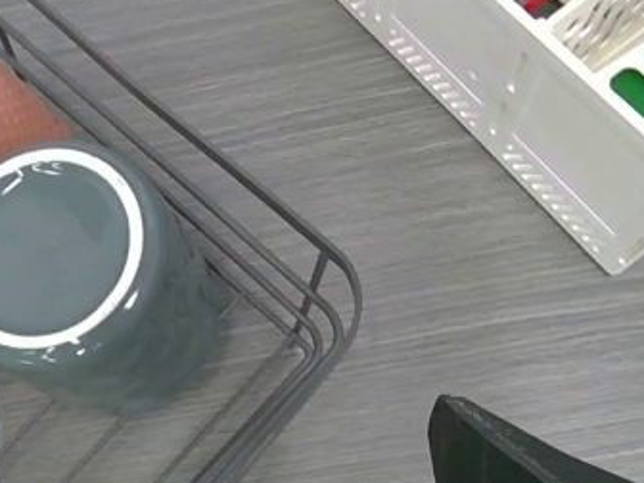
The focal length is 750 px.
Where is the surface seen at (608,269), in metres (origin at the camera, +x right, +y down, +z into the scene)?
(0.125, 0.013, 0.349)

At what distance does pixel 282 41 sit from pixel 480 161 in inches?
4.63

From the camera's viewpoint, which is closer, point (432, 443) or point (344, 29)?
point (432, 443)

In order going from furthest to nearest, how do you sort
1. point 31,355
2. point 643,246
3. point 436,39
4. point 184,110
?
point 184,110 → point 436,39 → point 643,246 → point 31,355

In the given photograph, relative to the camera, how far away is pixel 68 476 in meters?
0.317

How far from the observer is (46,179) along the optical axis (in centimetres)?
25.1

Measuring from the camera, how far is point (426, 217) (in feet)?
1.191

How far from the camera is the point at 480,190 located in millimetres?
368

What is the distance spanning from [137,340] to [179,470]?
0.105 metres

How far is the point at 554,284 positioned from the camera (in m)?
0.351

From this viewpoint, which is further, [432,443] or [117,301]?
[117,301]

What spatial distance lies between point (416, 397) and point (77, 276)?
0.539ft

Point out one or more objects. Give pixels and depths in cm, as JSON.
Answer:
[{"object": "grey mug", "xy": [68, 278], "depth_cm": 23.9}]

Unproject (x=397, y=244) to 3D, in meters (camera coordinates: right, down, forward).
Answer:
(0.034, 0.002, 0.359)

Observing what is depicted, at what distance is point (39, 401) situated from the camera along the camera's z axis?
33.2 cm

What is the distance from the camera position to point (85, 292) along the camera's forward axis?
0.777 feet

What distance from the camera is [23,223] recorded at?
246mm

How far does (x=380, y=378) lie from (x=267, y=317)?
2.27 inches
